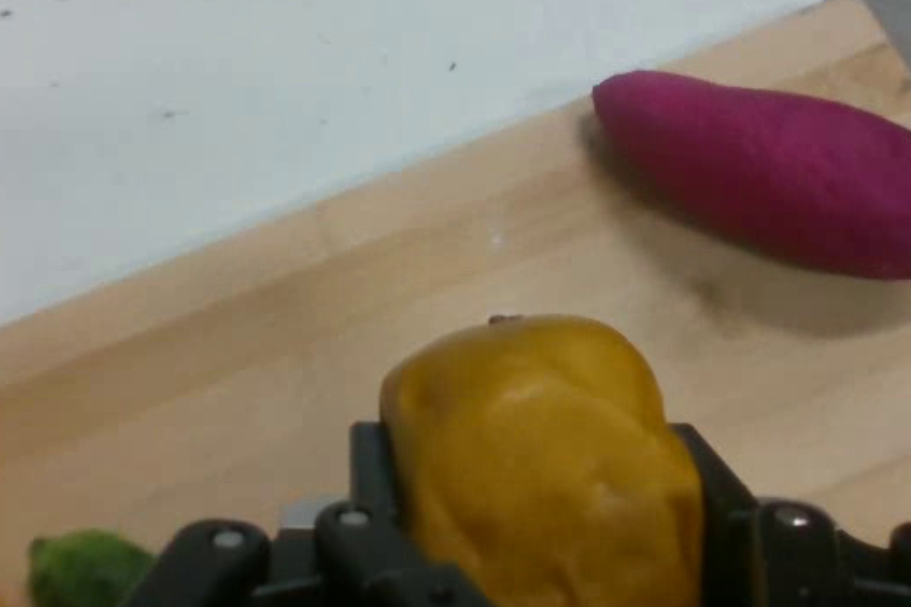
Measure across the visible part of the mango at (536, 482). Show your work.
Real size ≈ 4.2 cm
Endpoints: (402, 490), (697, 474)
Apparent size = √((697 - 402)² + (490 - 474)²) = 295 px
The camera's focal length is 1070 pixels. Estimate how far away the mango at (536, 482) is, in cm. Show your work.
Depth = focal length · real size / apparent size = 1070 · 4.2 / 295 = 15.2 cm
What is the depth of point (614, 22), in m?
0.370
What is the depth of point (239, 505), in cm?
32.2
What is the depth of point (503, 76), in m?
0.367
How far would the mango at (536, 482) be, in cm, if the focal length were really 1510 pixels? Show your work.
Depth = focal length · real size / apparent size = 1510 · 4.2 / 295 = 21.5 cm
